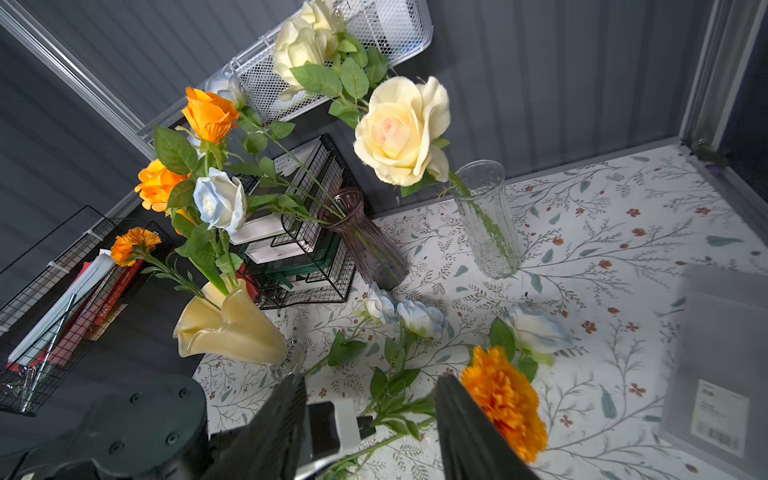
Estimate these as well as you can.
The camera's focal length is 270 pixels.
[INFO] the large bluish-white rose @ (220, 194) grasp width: 76 millimeters
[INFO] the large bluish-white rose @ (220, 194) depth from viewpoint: 343 millimeters
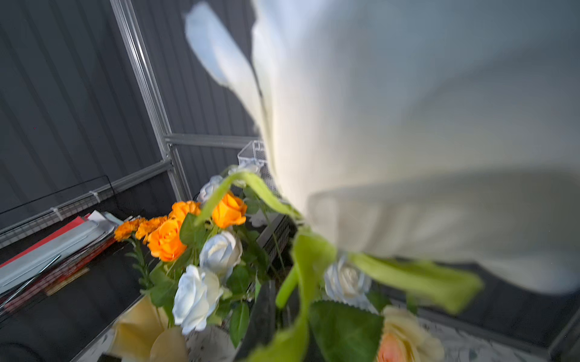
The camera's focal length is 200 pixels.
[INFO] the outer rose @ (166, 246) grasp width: 50 millimeters
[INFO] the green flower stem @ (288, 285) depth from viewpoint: 88 millimeters
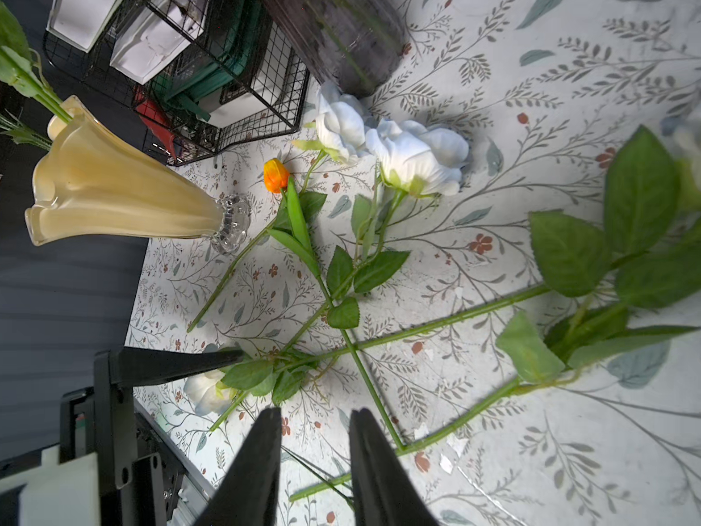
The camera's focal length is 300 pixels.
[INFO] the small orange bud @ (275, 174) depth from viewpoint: 380 millimeters
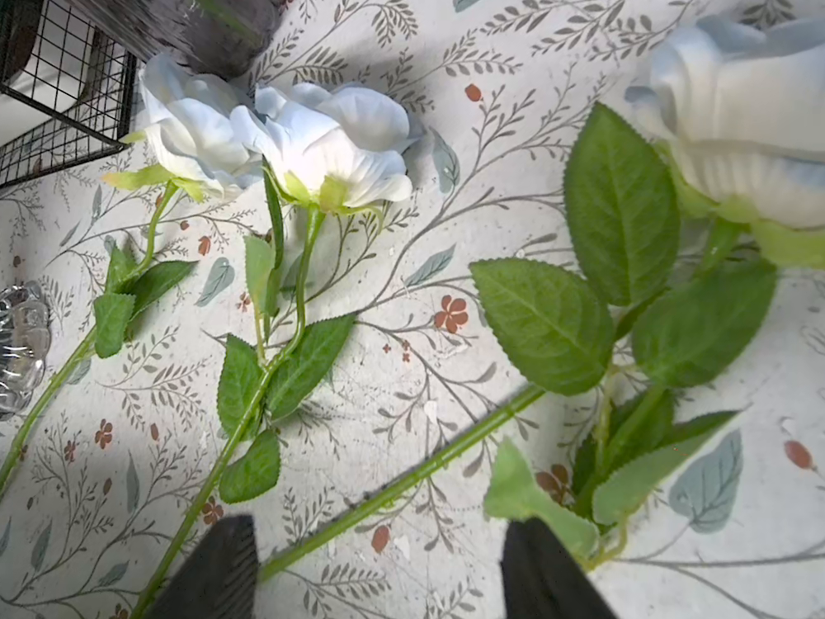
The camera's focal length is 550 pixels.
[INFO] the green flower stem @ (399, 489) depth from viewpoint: 234 millimeters
